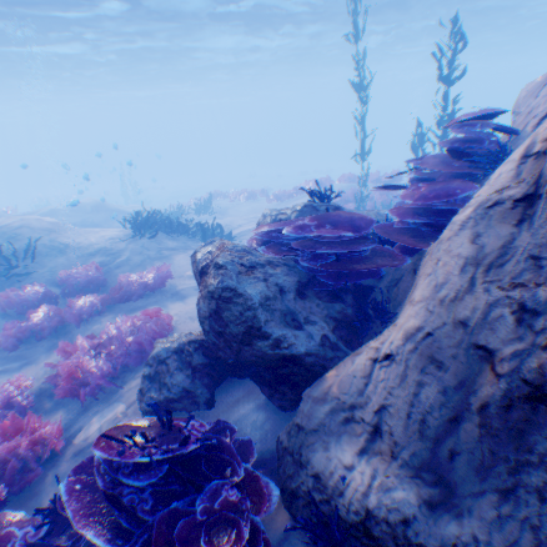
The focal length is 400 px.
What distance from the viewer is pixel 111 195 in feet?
157

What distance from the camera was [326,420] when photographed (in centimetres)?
358

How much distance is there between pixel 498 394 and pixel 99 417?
16.6 ft

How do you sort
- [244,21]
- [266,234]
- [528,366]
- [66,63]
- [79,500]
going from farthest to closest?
[66,63] → [244,21] → [266,234] → [79,500] → [528,366]

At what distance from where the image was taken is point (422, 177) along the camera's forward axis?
664cm

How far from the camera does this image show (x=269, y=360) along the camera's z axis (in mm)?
4323

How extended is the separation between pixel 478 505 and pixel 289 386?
6.93 feet

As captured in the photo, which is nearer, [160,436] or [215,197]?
[160,436]

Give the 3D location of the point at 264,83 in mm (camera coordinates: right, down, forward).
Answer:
(-1563, -28225, 57978)

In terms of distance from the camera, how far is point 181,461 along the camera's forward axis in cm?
356

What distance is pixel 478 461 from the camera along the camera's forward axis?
292cm

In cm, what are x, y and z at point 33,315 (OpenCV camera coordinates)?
(-548, 95, 867)

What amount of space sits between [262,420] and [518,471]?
8.21ft

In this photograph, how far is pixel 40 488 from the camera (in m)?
4.89

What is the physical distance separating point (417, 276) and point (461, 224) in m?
0.76

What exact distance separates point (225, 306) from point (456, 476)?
8.63ft

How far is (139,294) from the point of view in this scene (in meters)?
9.80

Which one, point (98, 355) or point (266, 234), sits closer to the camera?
point (266, 234)

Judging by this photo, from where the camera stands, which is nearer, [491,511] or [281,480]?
[491,511]

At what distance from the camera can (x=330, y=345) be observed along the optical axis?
14.4 ft

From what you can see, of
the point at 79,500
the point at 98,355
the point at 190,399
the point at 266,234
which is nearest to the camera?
the point at 79,500

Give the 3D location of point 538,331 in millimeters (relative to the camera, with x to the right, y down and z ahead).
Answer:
(1731, 375, 2824)

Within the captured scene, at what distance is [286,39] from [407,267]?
110 feet
